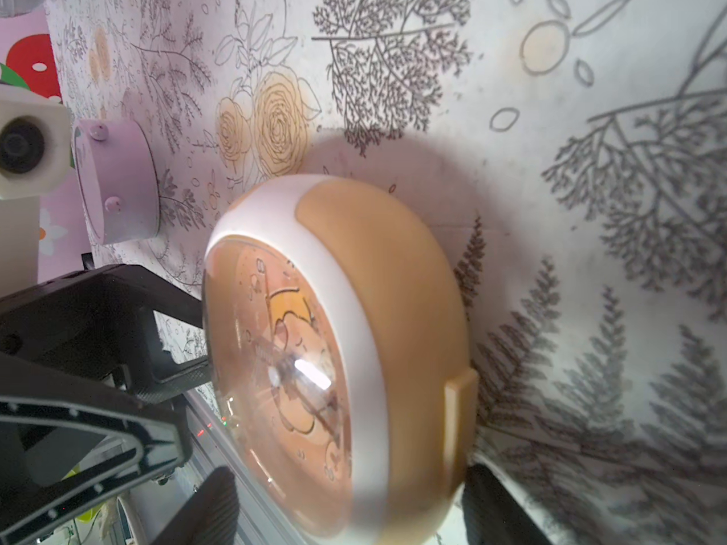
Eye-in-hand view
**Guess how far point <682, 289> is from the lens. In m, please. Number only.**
0.070

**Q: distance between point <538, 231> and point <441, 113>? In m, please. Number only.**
0.036

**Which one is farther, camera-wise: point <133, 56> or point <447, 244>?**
point <133, 56>

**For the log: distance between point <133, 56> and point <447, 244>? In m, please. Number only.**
0.264

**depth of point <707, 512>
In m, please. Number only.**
0.073

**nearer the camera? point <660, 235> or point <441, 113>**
point <660, 235>

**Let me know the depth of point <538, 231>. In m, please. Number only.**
0.085

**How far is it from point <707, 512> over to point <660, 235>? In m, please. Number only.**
0.049

